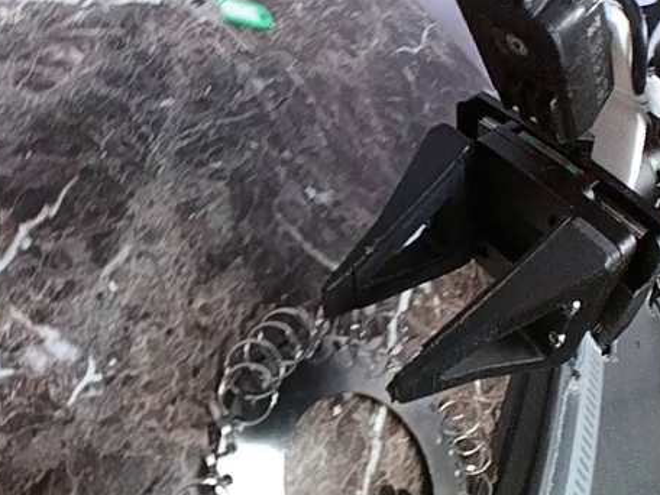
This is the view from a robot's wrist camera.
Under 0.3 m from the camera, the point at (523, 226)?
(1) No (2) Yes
2
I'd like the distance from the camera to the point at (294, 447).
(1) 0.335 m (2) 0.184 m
2
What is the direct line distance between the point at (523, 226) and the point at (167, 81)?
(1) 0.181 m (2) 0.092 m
1
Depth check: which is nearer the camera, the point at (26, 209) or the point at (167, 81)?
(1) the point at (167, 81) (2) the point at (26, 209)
2
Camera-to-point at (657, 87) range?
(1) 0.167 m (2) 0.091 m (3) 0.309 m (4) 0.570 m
1
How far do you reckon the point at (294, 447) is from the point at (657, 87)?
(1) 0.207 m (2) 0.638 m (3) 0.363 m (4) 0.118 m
1
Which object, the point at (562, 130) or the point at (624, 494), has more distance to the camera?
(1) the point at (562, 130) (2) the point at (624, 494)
2
